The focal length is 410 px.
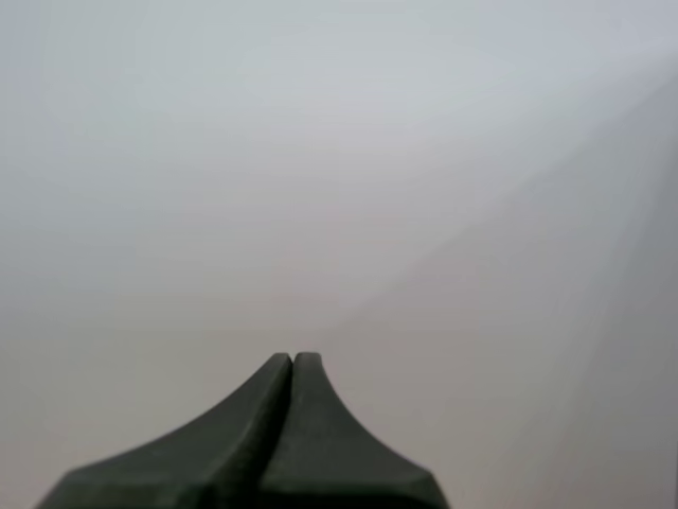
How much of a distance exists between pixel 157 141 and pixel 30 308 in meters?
0.286

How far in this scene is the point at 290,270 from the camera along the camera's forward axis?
20.73 inches

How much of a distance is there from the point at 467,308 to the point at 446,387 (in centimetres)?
10.8

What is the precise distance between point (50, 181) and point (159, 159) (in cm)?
14.8

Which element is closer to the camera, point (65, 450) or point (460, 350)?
point (460, 350)

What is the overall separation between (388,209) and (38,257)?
46.3cm

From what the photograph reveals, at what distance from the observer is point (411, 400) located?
1.761 ft

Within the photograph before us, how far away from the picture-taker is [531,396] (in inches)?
20.85

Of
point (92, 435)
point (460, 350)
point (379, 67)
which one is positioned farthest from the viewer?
point (92, 435)

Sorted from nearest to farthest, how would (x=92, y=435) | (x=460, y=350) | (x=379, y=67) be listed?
(x=379, y=67)
(x=460, y=350)
(x=92, y=435)

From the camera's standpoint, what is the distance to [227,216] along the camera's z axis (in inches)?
20.52

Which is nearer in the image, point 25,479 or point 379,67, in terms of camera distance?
point 379,67

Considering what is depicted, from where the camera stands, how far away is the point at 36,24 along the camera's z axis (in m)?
0.501

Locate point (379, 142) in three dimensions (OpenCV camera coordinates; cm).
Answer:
(4.7, -14.3, 50.5)

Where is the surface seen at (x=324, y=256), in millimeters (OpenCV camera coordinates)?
(-21, -3, 523)

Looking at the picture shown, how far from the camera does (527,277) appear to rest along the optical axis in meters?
0.516

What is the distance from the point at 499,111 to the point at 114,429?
65.9 cm

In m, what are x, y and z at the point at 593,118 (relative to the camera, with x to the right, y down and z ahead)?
(0.309, -0.172, 0.498)

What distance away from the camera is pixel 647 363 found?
1.709 feet

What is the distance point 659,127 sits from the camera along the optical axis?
0.498 meters

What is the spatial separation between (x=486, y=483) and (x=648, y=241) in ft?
1.232

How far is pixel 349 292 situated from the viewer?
527 mm
